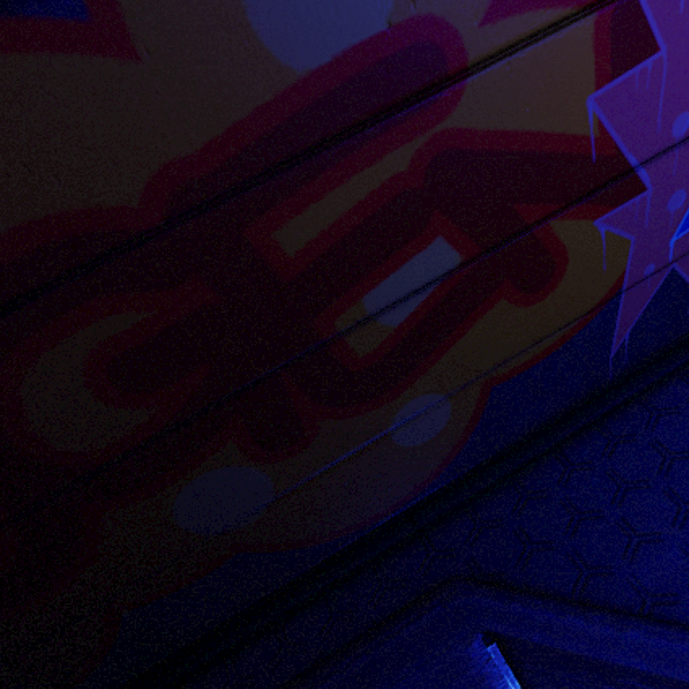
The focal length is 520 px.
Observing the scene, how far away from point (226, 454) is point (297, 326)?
33.4 inches

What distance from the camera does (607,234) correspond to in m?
2.97

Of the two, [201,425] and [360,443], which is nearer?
[201,425]

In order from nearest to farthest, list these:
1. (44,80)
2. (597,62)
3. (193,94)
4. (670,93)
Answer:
(44,80), (193,94), (597,62), (670,93)

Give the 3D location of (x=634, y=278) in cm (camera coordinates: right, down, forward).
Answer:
(194, -44, 329)

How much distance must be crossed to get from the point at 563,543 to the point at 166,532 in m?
2.54

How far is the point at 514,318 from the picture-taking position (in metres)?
3.09

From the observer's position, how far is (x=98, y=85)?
1.82 m

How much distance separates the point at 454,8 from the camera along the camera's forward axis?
203 cm

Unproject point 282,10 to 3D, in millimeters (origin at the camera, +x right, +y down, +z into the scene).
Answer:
(-192, -1114, 1867)

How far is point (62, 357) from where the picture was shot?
2.27 meters

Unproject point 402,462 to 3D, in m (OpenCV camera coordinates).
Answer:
(0.41, 0.82, 3.47)

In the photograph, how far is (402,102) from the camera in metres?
2.16

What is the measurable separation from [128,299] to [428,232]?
1359mm

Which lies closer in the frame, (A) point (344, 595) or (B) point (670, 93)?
(B) point (670, 93)

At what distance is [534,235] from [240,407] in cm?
182

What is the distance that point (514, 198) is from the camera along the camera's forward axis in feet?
8.54

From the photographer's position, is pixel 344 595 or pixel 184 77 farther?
pixel 344 595

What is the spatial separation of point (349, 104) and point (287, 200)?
1.45 feet

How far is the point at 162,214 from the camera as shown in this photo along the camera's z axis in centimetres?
210

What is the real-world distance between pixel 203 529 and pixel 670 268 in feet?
11.4

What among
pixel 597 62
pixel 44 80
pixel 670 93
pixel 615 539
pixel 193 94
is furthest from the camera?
pixel 615 539

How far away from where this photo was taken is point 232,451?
2.87 m
